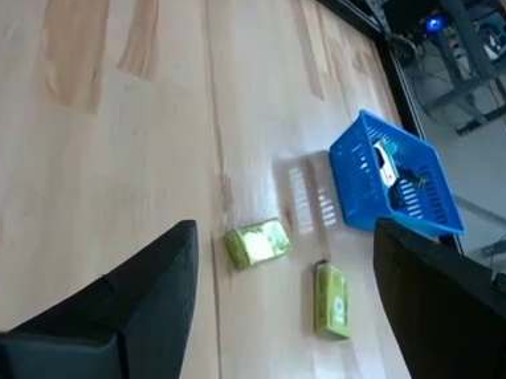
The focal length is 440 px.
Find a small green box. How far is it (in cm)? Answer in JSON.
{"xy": [258, 243], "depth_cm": 31.3}
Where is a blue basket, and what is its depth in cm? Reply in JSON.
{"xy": [353, 174], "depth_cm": 42.8}
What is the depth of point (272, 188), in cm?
37.4
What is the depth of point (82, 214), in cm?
25.0
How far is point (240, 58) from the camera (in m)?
0.427
